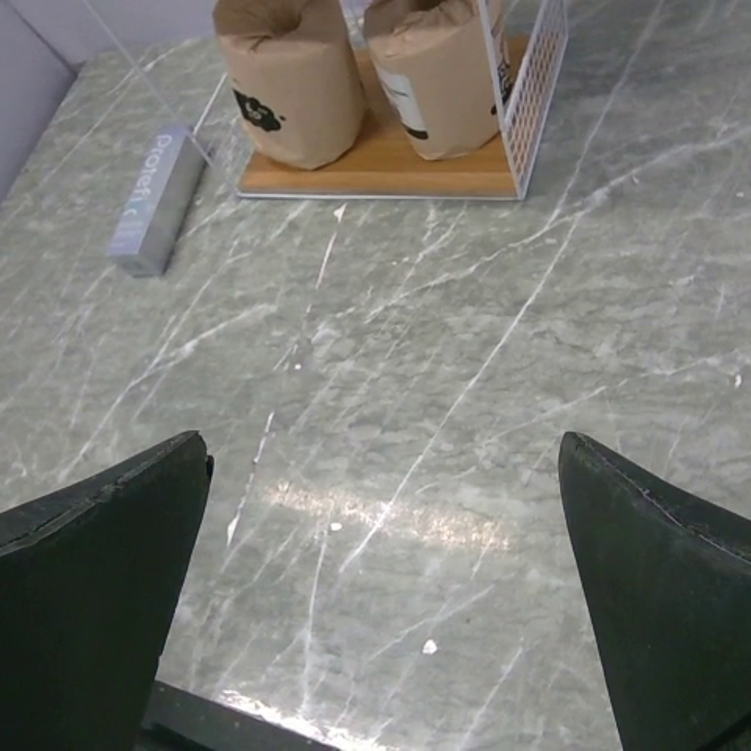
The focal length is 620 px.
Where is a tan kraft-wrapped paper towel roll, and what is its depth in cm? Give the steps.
Pixel: (288, 53)
Opposite edges: (235, 92), (354, 62)
Size in the image = √((354 − 235)² + (92 − 62)²) = 123 px
Actual size ≈ 10.7 cm
Depth = focal length × actual size ÷ size in the image = 620 × 10.7 ÷ 123 = 53.9 cm
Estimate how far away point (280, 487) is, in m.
0.474
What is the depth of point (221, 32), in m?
0.502
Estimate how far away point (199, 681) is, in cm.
43.0
